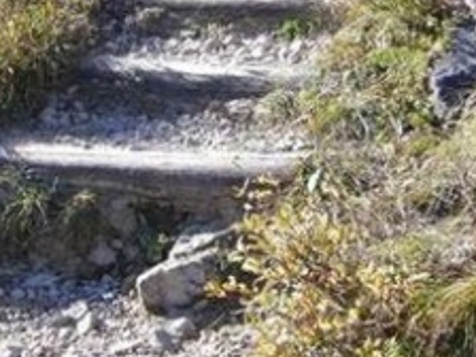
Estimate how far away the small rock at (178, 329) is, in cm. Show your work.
Edge pixels: (162, 329), (199, 329)
Physical size: about 13.6 cm
Apparent size = 199 - 162 = 37 px
Focal length: about 1360 px
Depth = focal length * physical size / apparent size = 1360 * 13.6 / 37 = 499.9 cm
